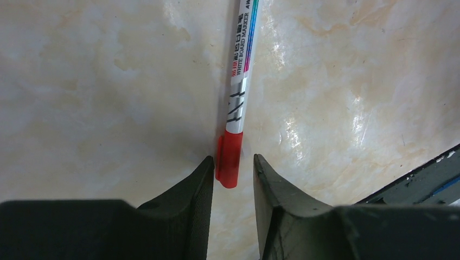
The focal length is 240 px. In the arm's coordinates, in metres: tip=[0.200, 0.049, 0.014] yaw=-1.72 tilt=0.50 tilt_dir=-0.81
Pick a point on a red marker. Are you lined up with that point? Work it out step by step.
Red marker: at (230, 140)
Going straight down, the gripper lands at: (233, 160)
Offset right in the image ≈ -0.002 m
Offset up in the image ≈ 0.016 m
Image right, in the arm's axes = (cos(yaw), sin(yaw)) = (cos(-1.72), sin(-1.72)) = (-0.149, -0.989)
Image up, in the arm's axes = (-sin(yaw), cos(yaw)) = (0.989, -0.149)
Move = offset right · image right + offset up · image up = -0.002 · (-0.149, -0.989) + 0.016 · (0.989, -0.149) = (0.016, 0.000) m
New position = tip + move = (0.200, 0.049) + (0.016, 0.000) = (0.216, 0.049) m
Distance to move = √(0.016² + 0.000²) = 0.016 m
Lined up (within 0.02 m)? 0.016 < 0.02, so yes
